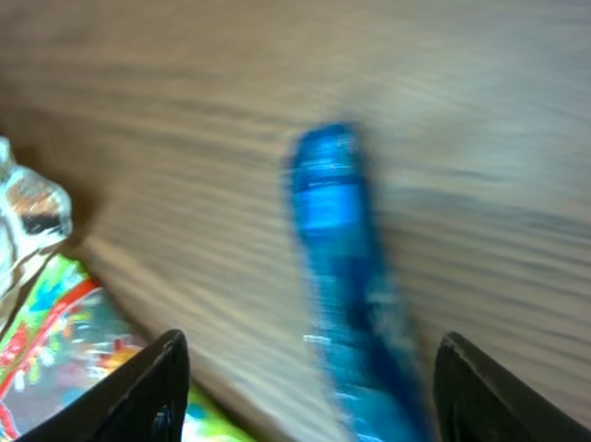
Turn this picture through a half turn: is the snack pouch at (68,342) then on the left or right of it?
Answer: right
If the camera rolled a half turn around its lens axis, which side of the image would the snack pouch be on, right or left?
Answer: right
